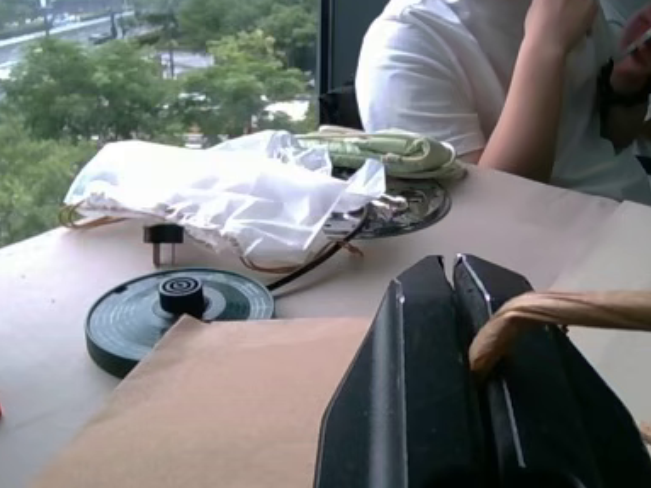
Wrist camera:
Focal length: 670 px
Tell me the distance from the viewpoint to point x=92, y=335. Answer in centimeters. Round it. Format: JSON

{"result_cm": 41}

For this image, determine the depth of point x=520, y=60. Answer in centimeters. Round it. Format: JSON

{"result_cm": 80}

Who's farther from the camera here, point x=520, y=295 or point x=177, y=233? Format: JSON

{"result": "point x=177, y=233"}

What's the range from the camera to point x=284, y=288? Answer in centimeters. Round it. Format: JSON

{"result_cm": 48}

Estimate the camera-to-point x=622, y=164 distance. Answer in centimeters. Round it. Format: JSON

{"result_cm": 91}

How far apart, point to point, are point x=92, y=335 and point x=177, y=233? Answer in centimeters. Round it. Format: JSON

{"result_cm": 12}

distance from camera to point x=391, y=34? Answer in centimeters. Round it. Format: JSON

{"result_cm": 85}

